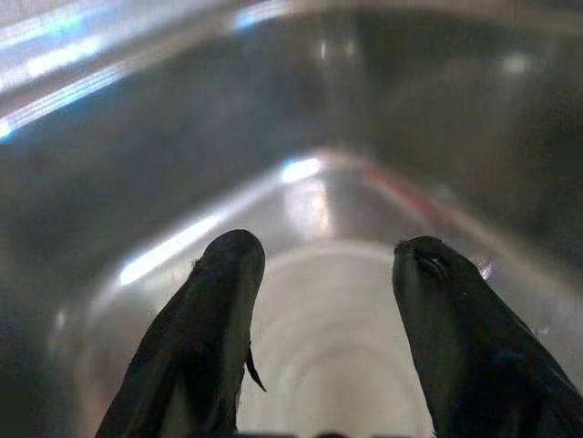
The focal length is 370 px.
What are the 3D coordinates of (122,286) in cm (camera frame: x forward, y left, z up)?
(29.4, 13.8, -5.3)

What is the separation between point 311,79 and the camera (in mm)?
295

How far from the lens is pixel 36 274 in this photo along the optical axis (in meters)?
0.251

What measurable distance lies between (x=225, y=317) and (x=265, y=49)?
10.09 inches

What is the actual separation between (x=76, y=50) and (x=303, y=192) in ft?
0.696

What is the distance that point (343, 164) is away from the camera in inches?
13.49

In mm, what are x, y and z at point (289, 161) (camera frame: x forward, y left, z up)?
(339, 5, 54)

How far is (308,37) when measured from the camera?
27.5cm

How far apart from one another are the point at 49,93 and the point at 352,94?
219mm

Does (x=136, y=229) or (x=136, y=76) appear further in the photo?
(x=136, y=229)

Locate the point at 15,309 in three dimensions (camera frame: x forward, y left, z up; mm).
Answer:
(239, 182, -58)

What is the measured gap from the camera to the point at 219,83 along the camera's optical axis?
0.278 meters

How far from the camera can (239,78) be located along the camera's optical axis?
0.282m

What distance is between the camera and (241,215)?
333 mm

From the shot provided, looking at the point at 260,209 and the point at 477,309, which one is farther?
the point at 260,209

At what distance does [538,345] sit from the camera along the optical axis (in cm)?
6.2

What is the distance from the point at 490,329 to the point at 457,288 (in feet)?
0.035

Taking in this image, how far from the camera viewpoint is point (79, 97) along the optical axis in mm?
244

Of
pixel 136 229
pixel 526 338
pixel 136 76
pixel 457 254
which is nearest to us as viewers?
pixel 526 338

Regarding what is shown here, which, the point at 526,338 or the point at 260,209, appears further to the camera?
the point at 260,209

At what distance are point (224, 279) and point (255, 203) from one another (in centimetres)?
26.3

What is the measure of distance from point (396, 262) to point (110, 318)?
0.843 feet

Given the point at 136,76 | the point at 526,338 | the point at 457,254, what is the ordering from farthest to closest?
the point at 136,76 > the point at 457,254 > the point at 526,338
